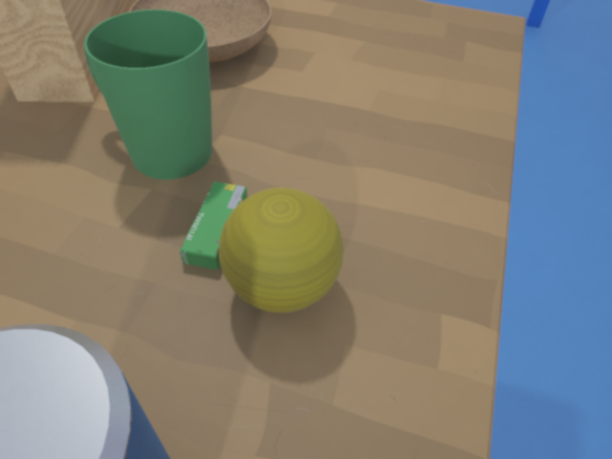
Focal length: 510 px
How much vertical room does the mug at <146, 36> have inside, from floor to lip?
8.6 cm
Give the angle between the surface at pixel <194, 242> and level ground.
0 deg
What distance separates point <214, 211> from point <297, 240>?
9.4 cm
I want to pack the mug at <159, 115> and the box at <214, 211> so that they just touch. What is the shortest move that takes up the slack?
2.6 cm
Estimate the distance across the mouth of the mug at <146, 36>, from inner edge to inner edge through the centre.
6.9 cm
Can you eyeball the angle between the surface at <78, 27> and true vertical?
0 deg
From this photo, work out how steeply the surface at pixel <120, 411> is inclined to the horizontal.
45 deg
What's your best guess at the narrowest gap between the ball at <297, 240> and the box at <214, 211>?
1.2 cm
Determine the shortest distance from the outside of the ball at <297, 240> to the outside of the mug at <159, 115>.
7.8 cm
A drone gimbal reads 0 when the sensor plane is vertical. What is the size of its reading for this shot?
49 deg
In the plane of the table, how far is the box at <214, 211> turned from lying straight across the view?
78 deg
